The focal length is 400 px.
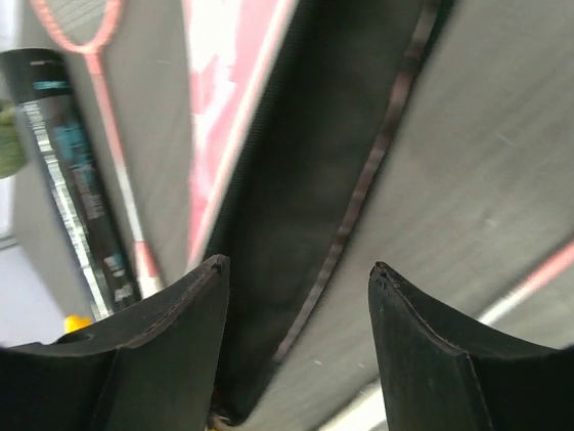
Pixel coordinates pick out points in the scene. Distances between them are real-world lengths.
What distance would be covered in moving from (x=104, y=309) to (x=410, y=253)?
1.394ft

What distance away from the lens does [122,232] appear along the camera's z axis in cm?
54.2

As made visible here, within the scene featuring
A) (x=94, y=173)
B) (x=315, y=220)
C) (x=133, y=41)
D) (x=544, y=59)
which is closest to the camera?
(x=544, y=59)

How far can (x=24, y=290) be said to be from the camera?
90.4cm

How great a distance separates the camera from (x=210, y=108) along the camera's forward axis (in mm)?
339

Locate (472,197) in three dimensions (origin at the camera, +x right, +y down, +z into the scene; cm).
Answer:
(11.1, -1.1, 23.5)

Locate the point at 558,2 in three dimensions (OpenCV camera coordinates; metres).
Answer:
(0.127, -0.100, 0.182)

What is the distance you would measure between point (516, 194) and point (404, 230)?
0.075m

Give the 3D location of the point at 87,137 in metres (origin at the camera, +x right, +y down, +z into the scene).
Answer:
(-0.249, -0.097, 0.511)

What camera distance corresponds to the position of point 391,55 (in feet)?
0.767

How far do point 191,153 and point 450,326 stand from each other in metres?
0.345

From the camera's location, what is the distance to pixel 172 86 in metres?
0.380

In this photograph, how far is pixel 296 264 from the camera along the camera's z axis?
1.044 ft

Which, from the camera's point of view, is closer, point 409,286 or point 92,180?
point 409,286

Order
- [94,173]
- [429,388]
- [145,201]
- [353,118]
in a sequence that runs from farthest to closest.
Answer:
1. [94,173]
2. [145,201]
3. [353,118]
4. [429,388]

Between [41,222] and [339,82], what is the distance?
682mm

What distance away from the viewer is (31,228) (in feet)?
2.575

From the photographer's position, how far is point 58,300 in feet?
2.689

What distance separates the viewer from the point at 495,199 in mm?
226

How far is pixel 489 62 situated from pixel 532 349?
18.2cm

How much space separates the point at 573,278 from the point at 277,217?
0.198 m

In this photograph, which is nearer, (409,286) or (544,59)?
(409,286)

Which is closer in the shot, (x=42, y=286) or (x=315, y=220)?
(x=315, y=220)
